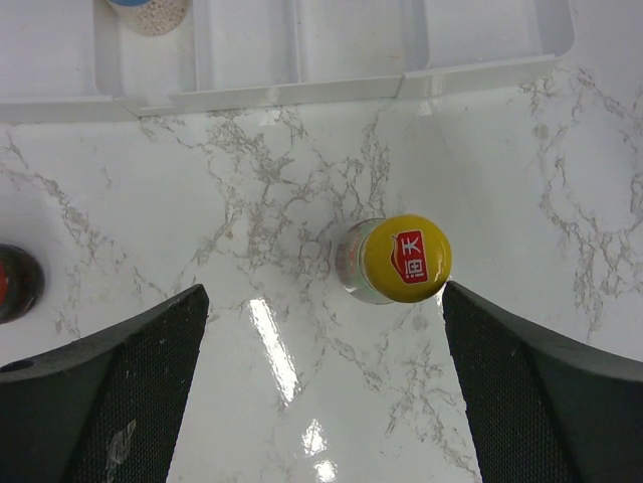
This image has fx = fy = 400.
Need to know: does aligning with the spice jar at pixel <148, 17> require a leftward move of the jaws?
=> yep
how far ahead along the gripper direction is the spice jar at pixel <148, 17>
Answer in inches.
=> 10.4 inches
need to line the fingers up with the bottle at pixel <394, 259>, which way, left or right?
=> right
Compute the depth of the bottle at pixel <394, 259> in camera coordinates. Answer in inches.
=> 5.7 inches
